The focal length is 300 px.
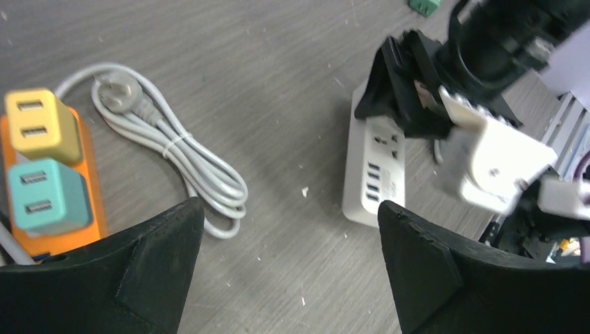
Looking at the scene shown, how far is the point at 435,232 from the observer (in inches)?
3.84

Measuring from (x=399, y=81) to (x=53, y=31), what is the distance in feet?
1.028

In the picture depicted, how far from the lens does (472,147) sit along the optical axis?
0.175 meters

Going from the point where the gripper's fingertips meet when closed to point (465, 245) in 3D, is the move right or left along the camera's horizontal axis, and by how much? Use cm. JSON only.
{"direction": "right", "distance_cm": 5.2}

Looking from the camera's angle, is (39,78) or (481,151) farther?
(39,78)

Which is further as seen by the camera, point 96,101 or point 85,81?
point 85,81

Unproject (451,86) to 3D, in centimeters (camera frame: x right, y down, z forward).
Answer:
(10.3, -5.4, 19.7)

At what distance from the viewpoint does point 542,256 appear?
1.277 ft

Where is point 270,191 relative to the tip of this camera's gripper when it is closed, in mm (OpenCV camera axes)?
(-21, 5, 152)

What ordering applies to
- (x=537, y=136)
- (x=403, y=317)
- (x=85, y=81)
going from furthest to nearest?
(x=537, y=136) → (x=85, y=81) → (x=403, y=317)

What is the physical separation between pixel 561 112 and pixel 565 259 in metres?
0.269

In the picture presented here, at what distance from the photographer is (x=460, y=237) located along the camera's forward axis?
3.73 inches

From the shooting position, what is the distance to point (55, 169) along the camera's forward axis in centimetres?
18.2

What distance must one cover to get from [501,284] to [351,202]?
0.220 metres

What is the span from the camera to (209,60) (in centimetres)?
32.3

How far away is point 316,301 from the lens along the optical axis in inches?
11.15

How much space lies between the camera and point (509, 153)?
160 millimetres

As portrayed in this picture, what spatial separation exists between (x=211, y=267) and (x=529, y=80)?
60.4 centimetres

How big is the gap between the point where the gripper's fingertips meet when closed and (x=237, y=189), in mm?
114

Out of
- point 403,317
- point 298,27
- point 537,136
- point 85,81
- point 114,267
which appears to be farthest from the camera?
point 537,136

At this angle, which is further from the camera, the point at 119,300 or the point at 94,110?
the point at 94,110

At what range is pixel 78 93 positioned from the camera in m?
0.268

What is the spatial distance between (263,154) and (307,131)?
0.196ft

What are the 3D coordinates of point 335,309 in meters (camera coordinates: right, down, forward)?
(0.039, 0.135, 0.287)

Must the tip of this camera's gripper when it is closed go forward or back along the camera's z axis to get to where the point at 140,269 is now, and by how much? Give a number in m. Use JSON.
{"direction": "back", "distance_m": 0.061}

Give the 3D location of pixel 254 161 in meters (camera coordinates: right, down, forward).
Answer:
(-0.040, -0.007, 0.305)

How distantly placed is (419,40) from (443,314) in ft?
0.677
